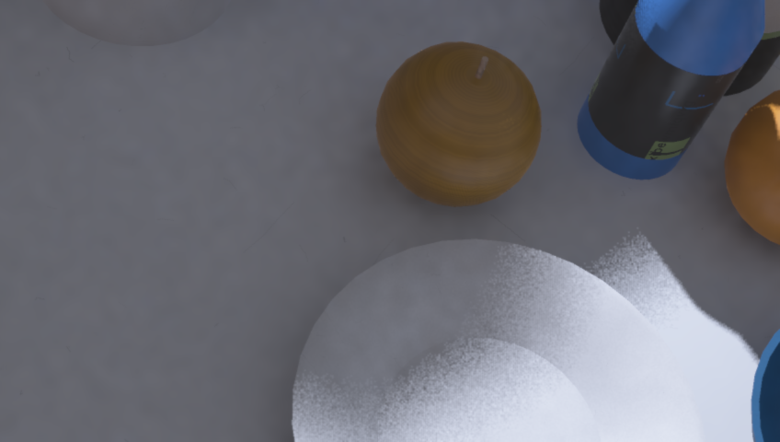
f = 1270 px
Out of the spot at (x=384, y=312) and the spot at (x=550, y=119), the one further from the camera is the spot at (x=550, y=119).
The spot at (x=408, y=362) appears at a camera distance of 47.1 cm.
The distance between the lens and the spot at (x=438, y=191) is 48.7 cm.
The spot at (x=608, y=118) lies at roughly 52.9 cm from the camera.
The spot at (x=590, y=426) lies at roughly 47.2 cm from the camera.
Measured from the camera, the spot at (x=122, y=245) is 47.8 cm away.
